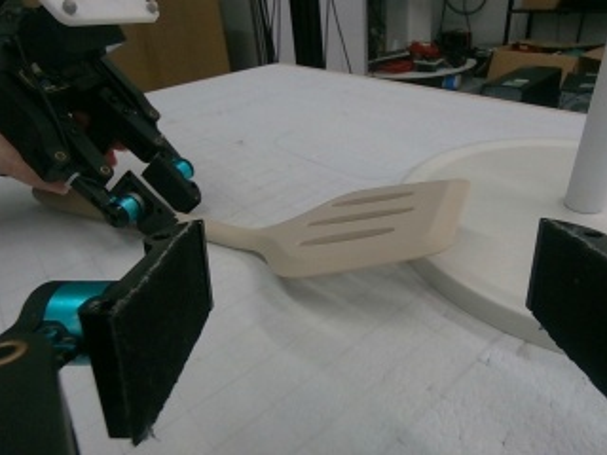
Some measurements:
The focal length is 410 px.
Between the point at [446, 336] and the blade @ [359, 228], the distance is 59 mm.
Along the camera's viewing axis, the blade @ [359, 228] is 185 mm out.
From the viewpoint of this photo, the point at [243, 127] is 434 mm away.
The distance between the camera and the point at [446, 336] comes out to 168 mm.
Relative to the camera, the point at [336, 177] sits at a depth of 310 mm.
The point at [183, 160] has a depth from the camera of 274 mm.
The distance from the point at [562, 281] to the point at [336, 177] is 231 mm.
